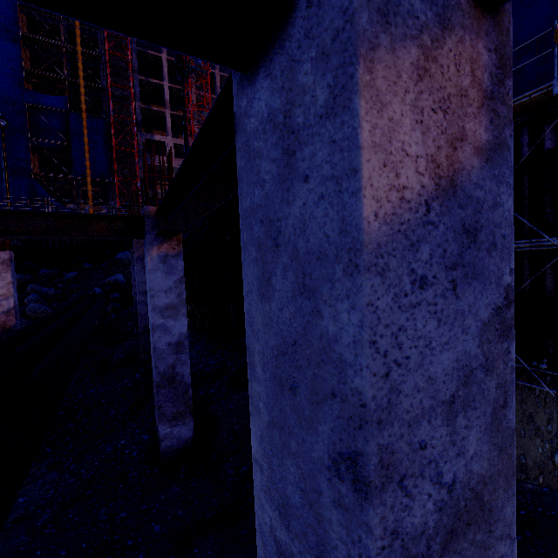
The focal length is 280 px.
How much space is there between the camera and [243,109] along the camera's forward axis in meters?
0.95

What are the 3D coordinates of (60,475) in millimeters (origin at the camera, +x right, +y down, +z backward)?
(-4140, 3727, -5289)

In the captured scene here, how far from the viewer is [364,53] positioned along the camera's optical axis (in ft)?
1.67

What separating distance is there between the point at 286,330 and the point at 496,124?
797 mm

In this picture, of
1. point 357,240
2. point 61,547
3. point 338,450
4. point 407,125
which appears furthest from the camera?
point 61,547

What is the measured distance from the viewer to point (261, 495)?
1024 mm

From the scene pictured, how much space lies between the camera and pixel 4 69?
31.6 metres

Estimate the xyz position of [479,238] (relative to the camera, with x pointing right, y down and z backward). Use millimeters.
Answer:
(518, -104, -719)

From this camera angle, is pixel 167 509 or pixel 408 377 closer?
pixel 408 377

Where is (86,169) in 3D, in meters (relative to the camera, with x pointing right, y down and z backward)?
(-24.10, -13.71, -34.97)

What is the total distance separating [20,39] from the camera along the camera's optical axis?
33.3 meters

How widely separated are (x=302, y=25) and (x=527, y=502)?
5867 millimetres

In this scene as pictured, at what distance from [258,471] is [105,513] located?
4.83 meters

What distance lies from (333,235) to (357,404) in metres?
0.34

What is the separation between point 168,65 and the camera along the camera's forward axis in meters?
43.4

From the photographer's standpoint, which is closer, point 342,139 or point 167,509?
point 342,139

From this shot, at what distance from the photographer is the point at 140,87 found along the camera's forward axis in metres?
42.1

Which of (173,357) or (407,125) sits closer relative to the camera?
(407,125)

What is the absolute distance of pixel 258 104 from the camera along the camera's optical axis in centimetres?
85

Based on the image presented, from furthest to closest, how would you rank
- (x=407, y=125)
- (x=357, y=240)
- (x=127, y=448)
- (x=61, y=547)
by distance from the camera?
(x=127, y=448), (x=61, y=547), (x=407, y=125), (x=357, y=240)

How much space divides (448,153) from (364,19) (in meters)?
0.33

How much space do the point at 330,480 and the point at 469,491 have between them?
38 centimetres

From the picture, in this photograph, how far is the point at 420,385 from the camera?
0.61 m
